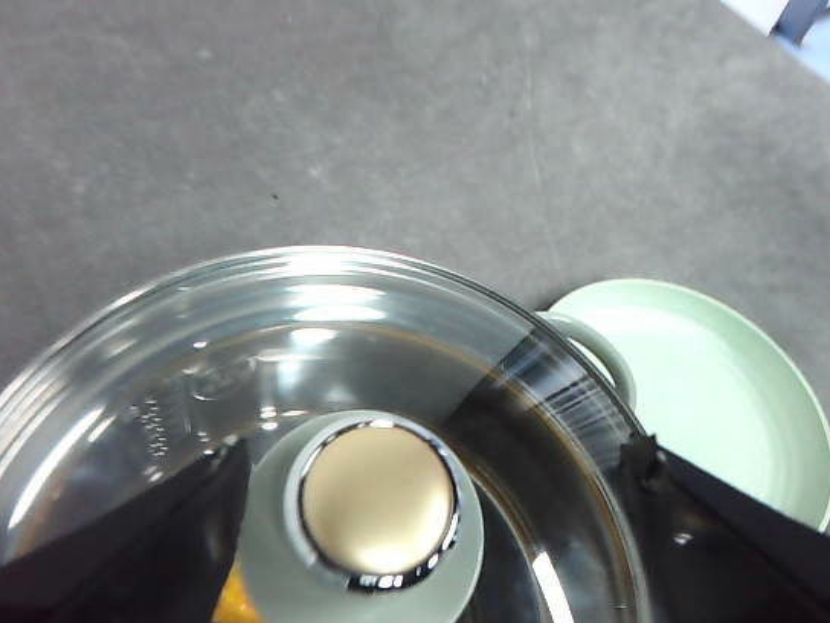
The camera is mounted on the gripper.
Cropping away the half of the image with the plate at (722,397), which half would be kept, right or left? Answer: Left
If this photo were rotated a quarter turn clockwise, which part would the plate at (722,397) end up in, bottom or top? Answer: Bottom
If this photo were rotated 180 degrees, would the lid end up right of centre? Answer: Yes
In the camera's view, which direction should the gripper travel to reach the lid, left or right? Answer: Left
